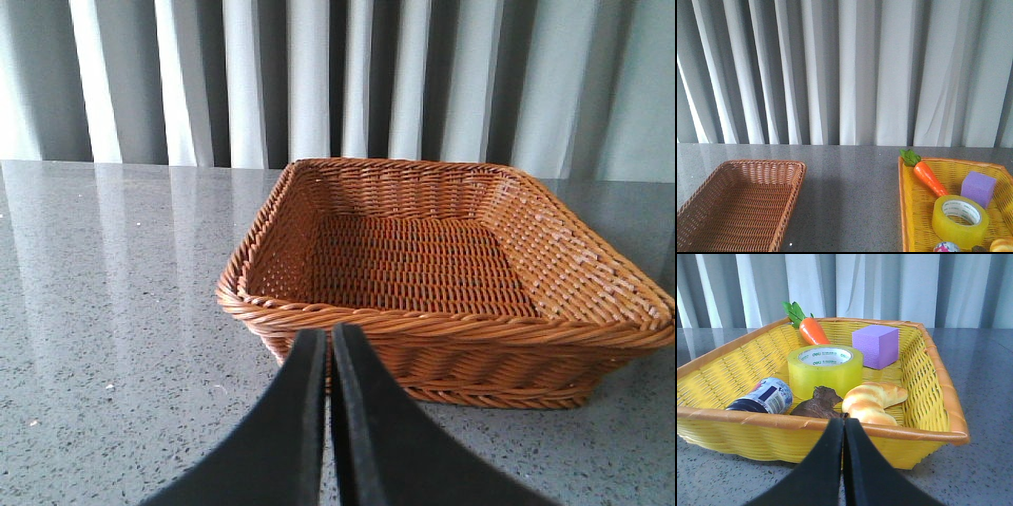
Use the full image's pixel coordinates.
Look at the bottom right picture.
measured fingertip distance to the brown lump-shaped toy seen at 816,404 = 17.5 cm
required lateral move for the purple cube seen at 876,346 = right
the dark blue label seen at 766,397 offset from gripper (L/R) = left: 8.7 cm
fingertips to the yellow basket seen at 746,435 along approach axis = 9.1 cm
